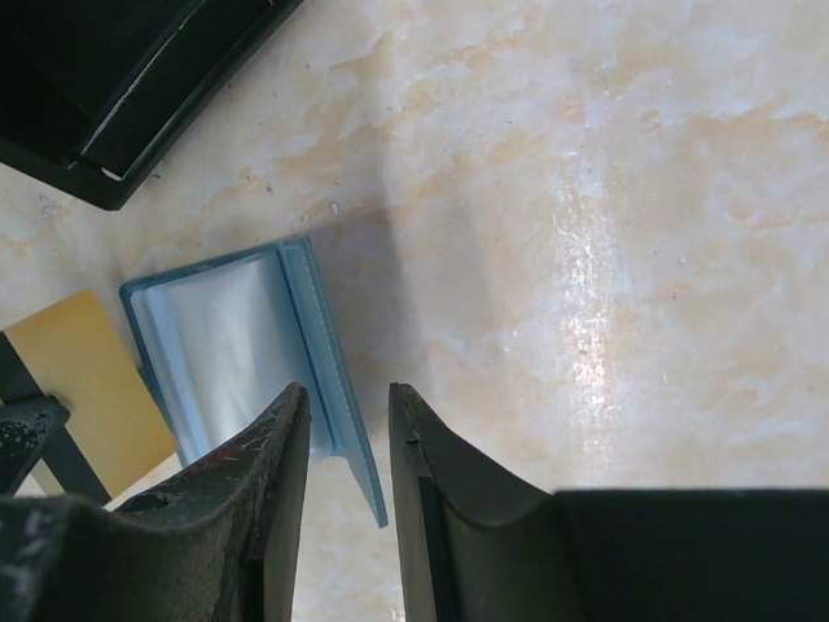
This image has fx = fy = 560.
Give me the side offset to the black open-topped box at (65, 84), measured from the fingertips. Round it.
left: 13 centimetres
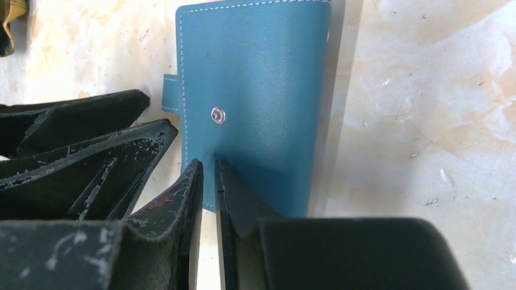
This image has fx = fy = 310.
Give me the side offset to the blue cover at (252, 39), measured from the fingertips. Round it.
right: 2 centimetres
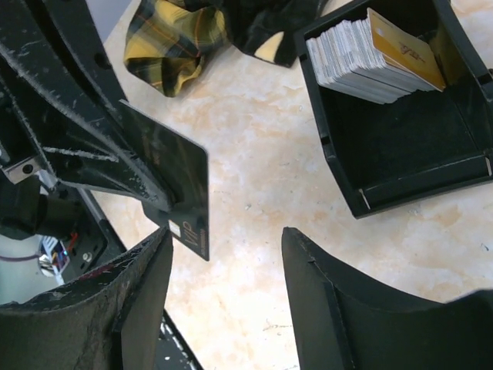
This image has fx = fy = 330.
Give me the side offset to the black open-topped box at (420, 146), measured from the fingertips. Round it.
right: 17 centimetres
